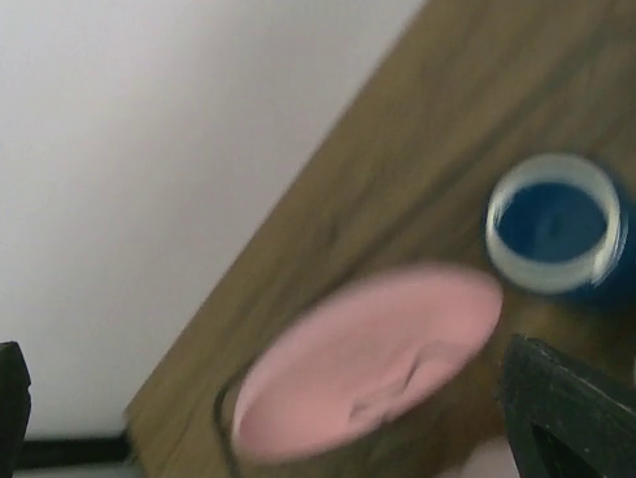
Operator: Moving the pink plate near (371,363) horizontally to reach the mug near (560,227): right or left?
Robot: right
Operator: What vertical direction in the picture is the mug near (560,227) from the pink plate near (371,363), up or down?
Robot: up
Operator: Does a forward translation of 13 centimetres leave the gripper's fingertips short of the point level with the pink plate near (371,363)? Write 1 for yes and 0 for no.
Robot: 1
